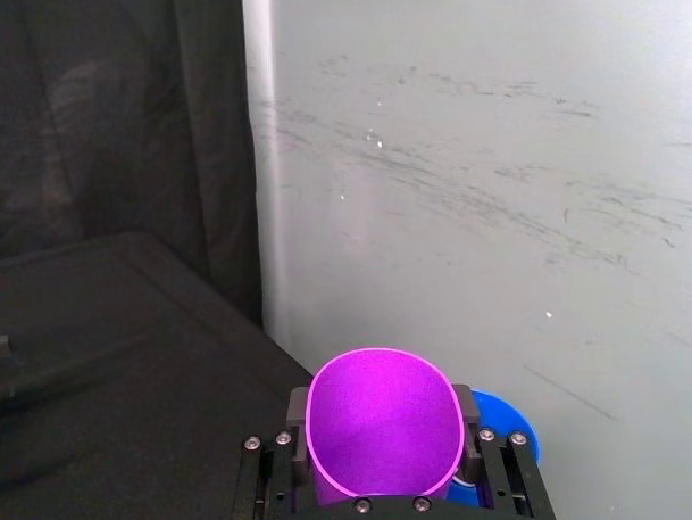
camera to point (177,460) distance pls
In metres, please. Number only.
0.394
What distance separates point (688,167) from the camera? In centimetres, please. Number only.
40.1
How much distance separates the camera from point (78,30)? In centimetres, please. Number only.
62.7
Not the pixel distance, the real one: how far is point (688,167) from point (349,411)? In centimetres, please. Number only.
41.1
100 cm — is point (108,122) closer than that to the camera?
Yes.
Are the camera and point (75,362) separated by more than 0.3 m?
Yes.
